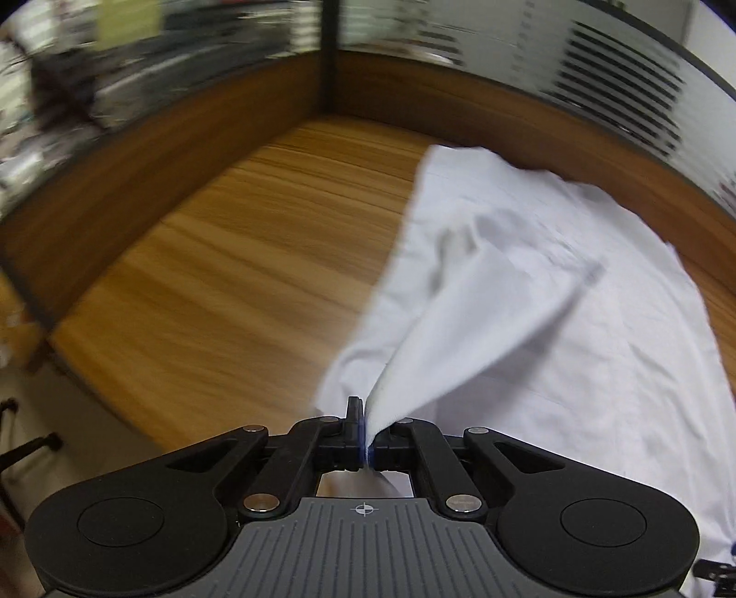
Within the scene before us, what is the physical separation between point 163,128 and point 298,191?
18.9 centimetres

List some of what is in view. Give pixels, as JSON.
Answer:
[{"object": "shirt", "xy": [529, 295]}]

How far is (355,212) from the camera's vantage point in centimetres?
38.3

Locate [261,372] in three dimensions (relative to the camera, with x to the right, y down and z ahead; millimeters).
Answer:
(-84, 46, 254)

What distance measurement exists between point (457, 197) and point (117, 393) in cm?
42.0

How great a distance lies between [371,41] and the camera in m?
0.452

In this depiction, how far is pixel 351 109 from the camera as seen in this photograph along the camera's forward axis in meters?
0.542

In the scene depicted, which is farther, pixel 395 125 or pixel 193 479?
pixel 395 125

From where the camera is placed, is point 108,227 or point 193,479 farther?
point 108,227

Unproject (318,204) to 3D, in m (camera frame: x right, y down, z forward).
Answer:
(-0.060, -0.128, 0.388)

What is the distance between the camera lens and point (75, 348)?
0.240 m

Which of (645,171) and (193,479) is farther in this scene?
(645,171)

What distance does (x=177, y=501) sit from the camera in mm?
53

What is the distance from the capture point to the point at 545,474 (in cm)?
6.4

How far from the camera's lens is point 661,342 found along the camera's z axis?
0.317 m

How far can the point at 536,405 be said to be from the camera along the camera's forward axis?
0.254m

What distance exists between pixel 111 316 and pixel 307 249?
21.5cm

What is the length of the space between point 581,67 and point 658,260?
333mm
